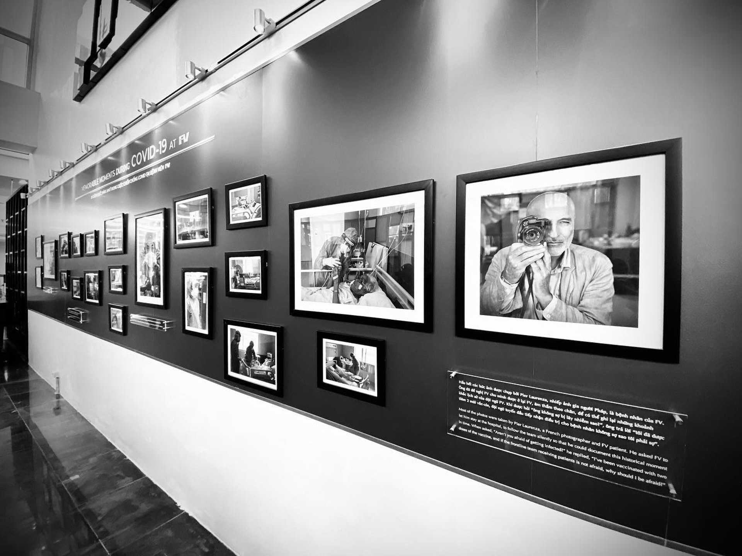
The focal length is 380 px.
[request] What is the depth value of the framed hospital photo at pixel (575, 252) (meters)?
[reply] 1.156 meters
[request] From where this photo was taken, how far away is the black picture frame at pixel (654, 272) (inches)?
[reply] 42.0 inches
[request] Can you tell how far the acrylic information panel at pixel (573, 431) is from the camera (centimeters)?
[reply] 118.5 centimeters
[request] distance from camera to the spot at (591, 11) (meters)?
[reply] 1.140 meters
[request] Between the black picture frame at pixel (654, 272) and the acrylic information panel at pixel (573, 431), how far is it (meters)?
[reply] 0.529 meters
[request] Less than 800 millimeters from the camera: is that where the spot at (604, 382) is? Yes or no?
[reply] no
